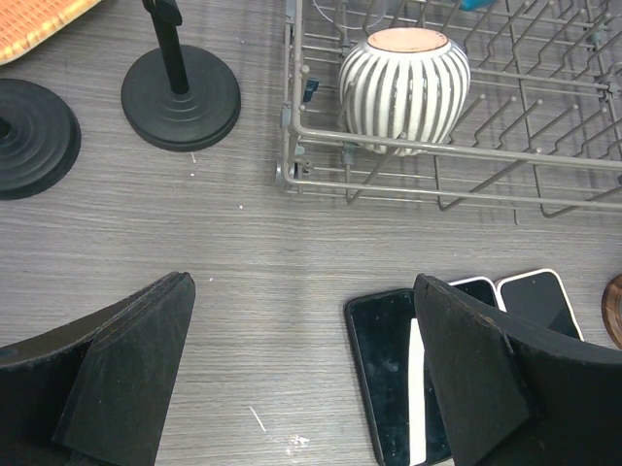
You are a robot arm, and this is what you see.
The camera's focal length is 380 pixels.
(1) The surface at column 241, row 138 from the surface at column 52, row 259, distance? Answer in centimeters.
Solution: Estimated: 19.9 centimeters.
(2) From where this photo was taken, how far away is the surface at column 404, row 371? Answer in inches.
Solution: It's about 13.3 inches away.
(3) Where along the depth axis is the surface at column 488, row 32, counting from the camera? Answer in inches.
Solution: That's 17.8 inches.
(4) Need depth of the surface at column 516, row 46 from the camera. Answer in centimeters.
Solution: 44.8 centimeters from the camera.
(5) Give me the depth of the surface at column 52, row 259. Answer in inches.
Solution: The depth is 12.7 inches.
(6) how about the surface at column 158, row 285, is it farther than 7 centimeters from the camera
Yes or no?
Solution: yes
